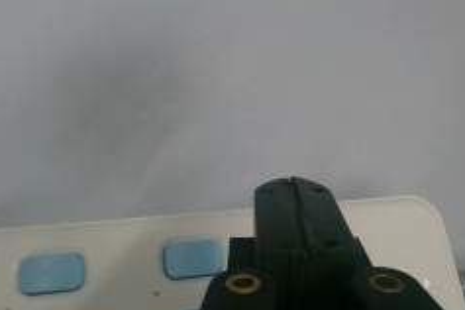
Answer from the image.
Does the blue switch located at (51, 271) come after or before the image centre in a right-to-left scan?
A. after B. before
-> A
Suppose a robot drags the blue switch a little to the left. Relative to the image, is that toward the centre or away from the centre?
A. away from the centre B. toward the centre
-> A
